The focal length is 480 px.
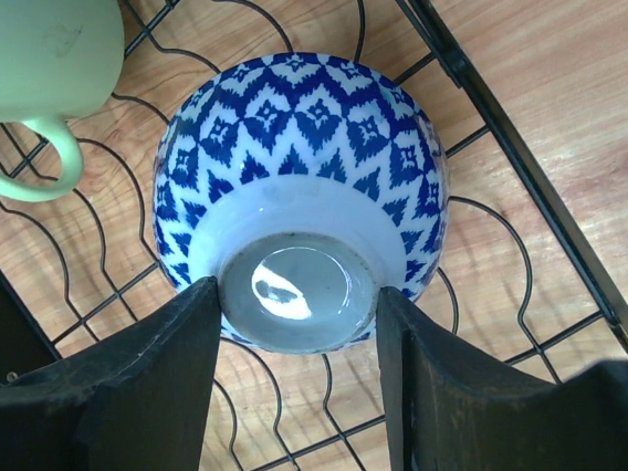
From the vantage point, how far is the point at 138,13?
244 millimetres

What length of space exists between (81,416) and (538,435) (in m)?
0.056

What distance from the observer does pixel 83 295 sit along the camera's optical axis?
0.307 metres

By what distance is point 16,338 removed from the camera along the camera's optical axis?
0.871ft

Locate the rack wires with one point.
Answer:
(500, 133)

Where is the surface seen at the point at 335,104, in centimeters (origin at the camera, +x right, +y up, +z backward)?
(0.6, 3.8, -13.6)

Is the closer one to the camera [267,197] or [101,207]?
[267,197]

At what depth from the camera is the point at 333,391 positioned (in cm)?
26.7

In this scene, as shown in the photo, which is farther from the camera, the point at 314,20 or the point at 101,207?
the point at 101,207

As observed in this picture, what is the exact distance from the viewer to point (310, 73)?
0.141 m

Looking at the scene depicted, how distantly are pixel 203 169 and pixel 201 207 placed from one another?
0.036ft

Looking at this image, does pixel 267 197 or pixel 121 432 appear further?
pixel 267 197

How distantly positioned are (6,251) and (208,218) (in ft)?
0.824

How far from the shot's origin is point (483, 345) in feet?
0.766

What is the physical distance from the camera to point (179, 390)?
0.349 feet

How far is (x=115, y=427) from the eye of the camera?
7.4cm

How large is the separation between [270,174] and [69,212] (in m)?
0.212

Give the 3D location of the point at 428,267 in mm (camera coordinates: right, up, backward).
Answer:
(40, -11, -165)
